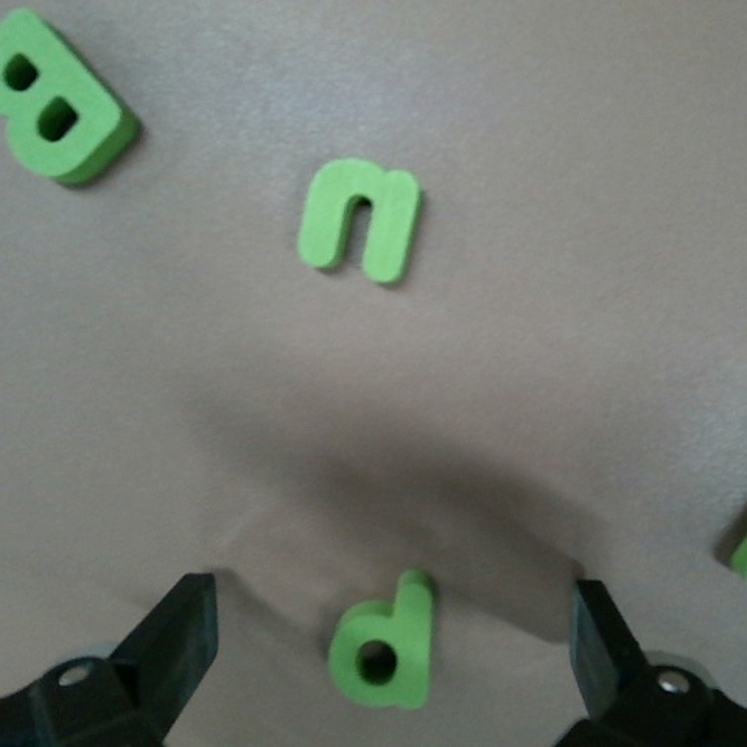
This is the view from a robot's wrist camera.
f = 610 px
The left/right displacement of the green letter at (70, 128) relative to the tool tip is 7 cm left.
